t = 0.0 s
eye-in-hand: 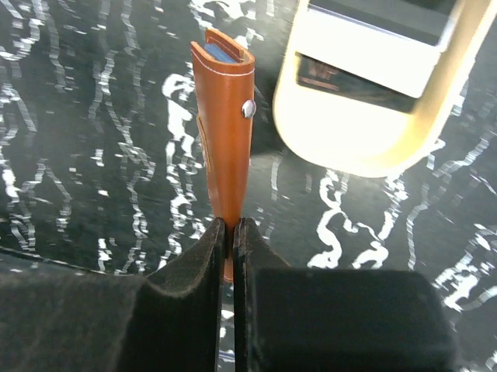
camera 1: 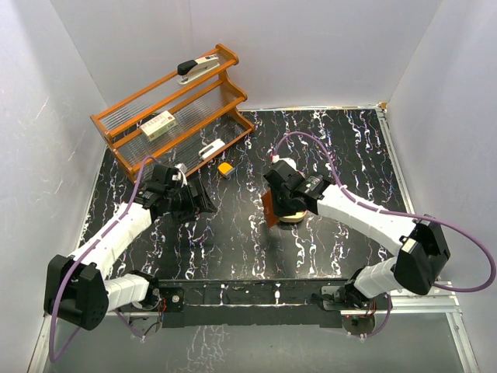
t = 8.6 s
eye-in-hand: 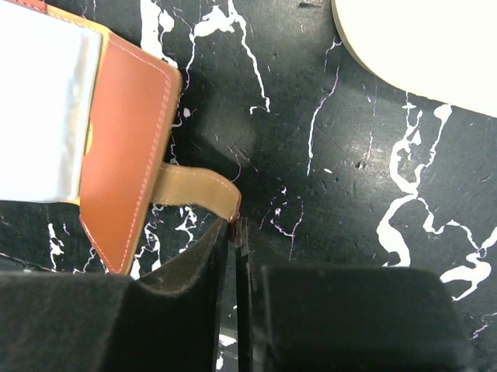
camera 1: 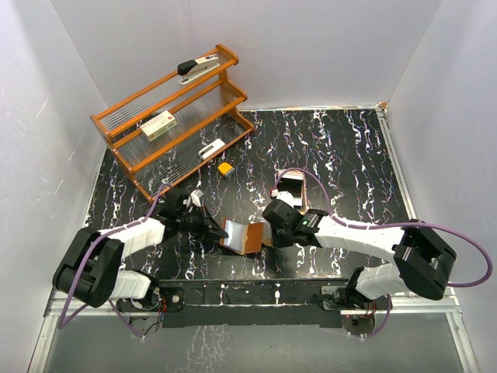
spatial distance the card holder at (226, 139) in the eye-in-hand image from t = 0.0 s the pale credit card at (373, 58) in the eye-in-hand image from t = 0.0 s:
131 mm
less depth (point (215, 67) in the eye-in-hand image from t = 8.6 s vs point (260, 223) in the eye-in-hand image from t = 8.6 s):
Point (215, 67) in the eye-in-hand image from t = 8.6 s
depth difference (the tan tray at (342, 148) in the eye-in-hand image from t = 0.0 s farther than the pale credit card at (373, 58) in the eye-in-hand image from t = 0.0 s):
44 mm
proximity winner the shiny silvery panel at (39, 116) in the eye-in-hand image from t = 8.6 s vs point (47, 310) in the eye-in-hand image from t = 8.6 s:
Point (47, 310) in the eye-in-hand image from t = 8.6 s
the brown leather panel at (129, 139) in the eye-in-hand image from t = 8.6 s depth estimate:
131 mm
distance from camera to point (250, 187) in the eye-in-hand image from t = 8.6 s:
170 mm
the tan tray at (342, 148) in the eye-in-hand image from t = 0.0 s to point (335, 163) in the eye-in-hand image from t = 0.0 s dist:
40 mm
